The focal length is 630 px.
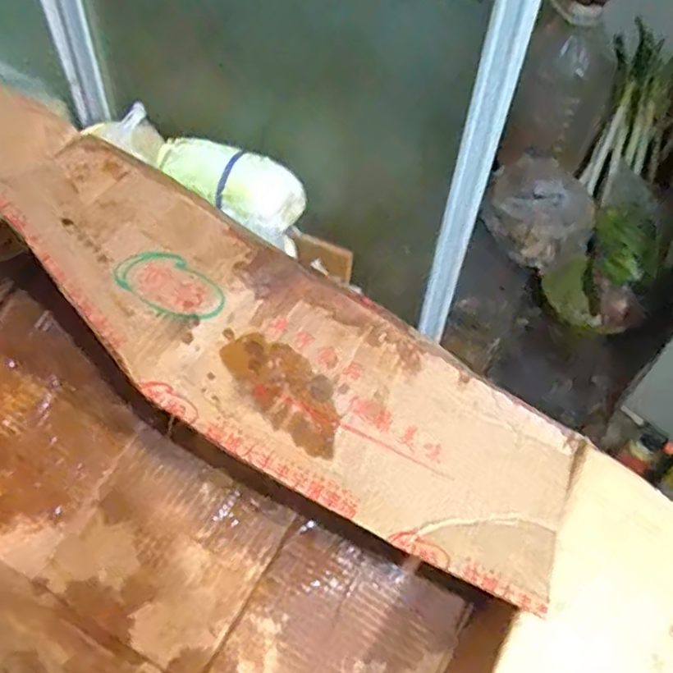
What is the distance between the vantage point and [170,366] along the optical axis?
43.8cm

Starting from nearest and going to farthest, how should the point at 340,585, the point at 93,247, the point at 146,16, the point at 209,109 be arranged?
1. the point at 93,247
2. the point at 340,585
3. the point at 146,16
4. the point at 209,109

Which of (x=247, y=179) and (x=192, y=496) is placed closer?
(x=192, y=496)

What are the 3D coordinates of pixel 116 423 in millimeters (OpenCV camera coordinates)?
(-189, 74, 541)

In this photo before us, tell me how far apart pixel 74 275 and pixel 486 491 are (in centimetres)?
33.2

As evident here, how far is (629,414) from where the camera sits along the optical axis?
4.888 ft

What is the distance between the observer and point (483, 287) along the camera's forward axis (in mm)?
1733

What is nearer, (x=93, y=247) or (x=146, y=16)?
(x=93, y=247)

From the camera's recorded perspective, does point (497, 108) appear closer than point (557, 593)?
No

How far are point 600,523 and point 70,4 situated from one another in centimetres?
132.0

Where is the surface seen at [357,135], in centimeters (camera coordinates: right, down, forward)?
(4.9, -46.9, 147.4)

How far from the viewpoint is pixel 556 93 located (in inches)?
68.62

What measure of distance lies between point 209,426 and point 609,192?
1.808 metres

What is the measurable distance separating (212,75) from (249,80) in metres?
0.077

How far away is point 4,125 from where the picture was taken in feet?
1.630

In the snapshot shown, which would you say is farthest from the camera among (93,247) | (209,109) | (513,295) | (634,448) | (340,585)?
(513,295)

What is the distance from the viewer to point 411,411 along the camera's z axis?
0.491m

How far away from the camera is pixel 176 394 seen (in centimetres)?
43.2

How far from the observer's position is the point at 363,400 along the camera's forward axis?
48.1 centimetres

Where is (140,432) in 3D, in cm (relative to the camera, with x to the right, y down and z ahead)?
(-16.8, 8.2, 54.2)

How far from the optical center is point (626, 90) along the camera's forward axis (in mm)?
1824

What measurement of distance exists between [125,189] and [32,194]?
0.096 metres

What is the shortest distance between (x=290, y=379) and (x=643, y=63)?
178.9 centimetres
